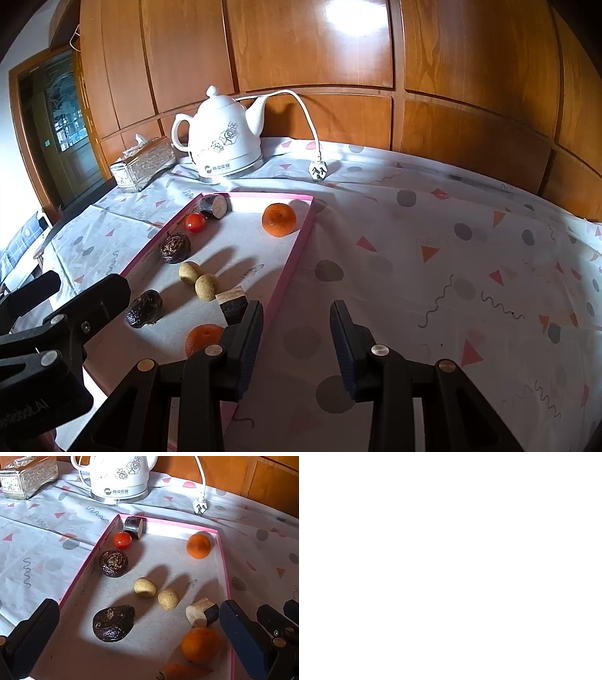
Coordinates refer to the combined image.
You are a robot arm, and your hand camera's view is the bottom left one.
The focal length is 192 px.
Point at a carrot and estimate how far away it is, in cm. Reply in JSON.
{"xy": [182, 672], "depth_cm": 14.8}
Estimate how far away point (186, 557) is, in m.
0.302
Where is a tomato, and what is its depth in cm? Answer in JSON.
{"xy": [122, 539], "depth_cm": 30.1}
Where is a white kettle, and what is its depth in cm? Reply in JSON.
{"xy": [120, 466], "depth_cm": 39.4}
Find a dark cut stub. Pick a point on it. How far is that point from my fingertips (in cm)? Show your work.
Where the fingertips would meet: at (138, 593), depth: about 13.1 cm
Dark cut stub: at (134, 527), depth: about 31.5 cm
Ahead = object depth - fingertip depth = 31.5 - 13.1 = 18.4 cm
Right of the fingertips: about -0.8 cm
Down from the fingertips: about -6.1 cm
Straight-line distance = sqrt(ahead^2 + right^2 + down^2) = sqrt(18.4^2 + (-0.8)^2 + (-6.1)^2) = 19.4 cm
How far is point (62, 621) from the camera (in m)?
0.191
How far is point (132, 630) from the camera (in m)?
0.199
